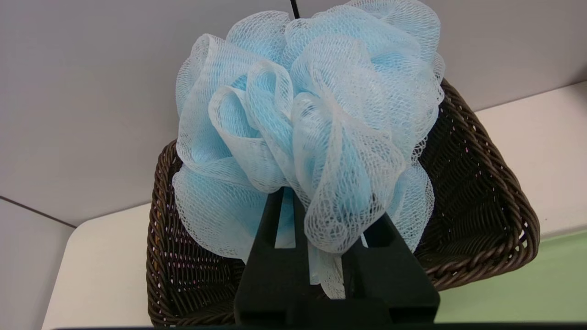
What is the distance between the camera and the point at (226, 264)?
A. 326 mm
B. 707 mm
A
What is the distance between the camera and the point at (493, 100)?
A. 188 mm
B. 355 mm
B
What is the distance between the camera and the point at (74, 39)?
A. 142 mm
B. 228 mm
B
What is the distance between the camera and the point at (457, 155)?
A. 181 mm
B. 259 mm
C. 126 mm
B
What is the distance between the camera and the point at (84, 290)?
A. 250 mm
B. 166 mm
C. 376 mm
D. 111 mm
C
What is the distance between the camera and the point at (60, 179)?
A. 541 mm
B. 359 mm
B
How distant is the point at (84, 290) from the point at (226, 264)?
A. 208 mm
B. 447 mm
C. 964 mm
A
